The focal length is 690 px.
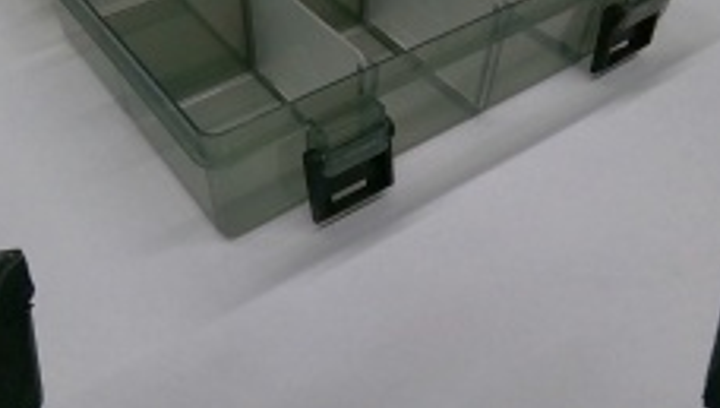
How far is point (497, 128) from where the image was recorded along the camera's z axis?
0.231 metres

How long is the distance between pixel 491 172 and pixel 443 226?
27 mm

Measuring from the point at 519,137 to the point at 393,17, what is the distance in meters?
0.062

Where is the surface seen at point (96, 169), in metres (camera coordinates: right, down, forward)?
(-0.083, -0.011, 0.214)

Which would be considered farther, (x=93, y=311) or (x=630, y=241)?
(x=630, y=241)

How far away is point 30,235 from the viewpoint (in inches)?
7.66

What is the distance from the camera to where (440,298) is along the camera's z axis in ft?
0.605

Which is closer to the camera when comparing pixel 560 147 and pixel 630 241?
pixel 630 241

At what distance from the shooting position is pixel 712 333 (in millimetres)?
179

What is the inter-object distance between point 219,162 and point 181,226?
3.8 centimetres

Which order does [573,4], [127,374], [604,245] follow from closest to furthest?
1. [127,374]
2. [604,245]
3. [573,4]

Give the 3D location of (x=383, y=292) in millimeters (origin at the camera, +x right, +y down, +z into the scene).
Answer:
(6, 24, 185)

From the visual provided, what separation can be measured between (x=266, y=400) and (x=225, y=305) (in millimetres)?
30

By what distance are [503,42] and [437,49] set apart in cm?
3.0

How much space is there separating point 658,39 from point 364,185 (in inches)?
5.44

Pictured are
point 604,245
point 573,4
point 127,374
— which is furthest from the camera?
point 573,4

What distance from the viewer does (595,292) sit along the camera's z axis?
0.187 m

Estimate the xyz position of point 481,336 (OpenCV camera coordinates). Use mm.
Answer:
(31, 35, 177)

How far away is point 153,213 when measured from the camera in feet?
0.661

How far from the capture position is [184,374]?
16.6 cm

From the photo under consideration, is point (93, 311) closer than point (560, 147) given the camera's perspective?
Yes

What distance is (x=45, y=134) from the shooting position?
224mm

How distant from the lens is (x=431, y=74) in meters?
0.200
